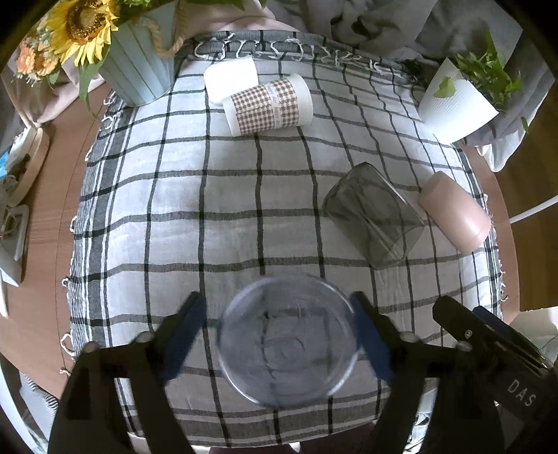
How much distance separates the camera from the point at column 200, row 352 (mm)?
approximately 179 mm
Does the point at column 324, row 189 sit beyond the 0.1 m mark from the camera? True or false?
true
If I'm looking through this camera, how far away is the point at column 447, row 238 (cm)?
approximately 24.9 cm
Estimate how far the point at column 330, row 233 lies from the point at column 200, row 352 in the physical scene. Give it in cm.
approximately 18.3 cm
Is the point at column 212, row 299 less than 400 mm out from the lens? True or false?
true
